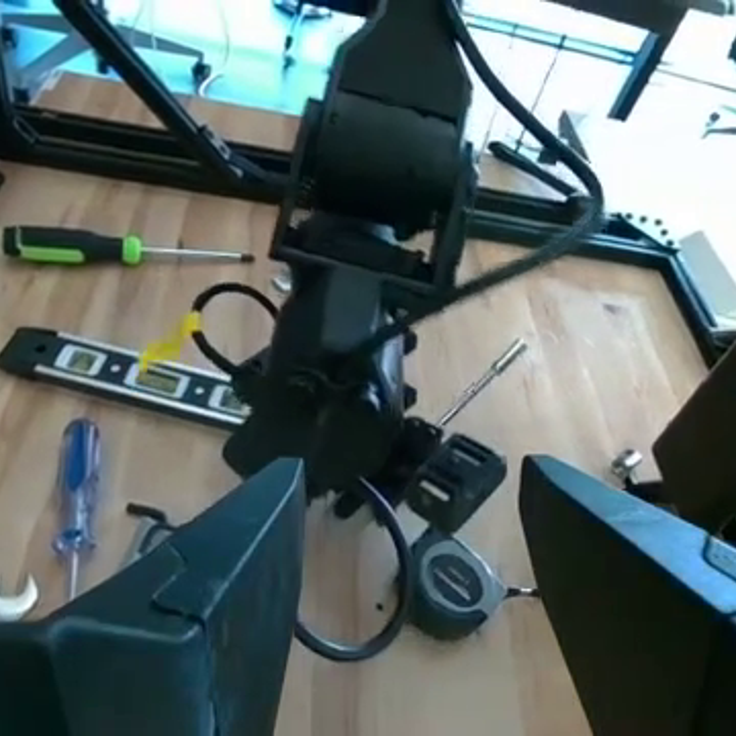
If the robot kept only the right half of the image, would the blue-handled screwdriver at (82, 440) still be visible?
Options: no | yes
no
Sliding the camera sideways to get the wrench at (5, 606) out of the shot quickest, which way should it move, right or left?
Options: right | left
right
